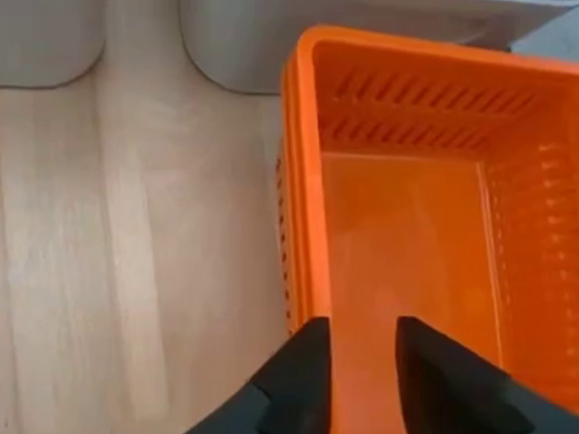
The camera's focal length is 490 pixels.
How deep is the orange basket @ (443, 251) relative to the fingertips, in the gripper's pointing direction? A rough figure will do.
The orange basket @ (443, 251): 4 inches.
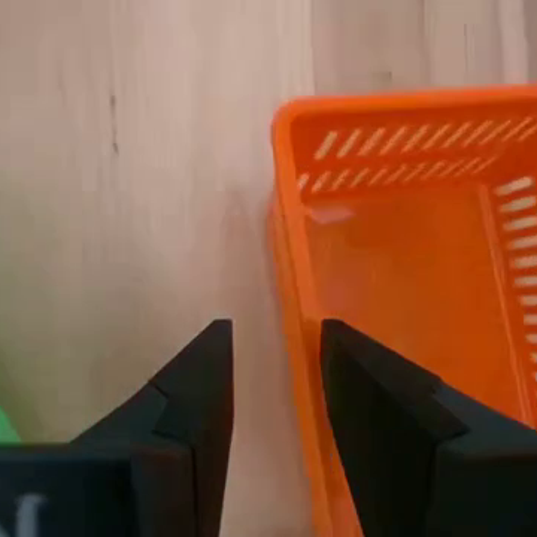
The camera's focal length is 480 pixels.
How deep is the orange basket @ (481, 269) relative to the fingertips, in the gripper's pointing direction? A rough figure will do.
The orange basket @ (481, 269): 3 inches.
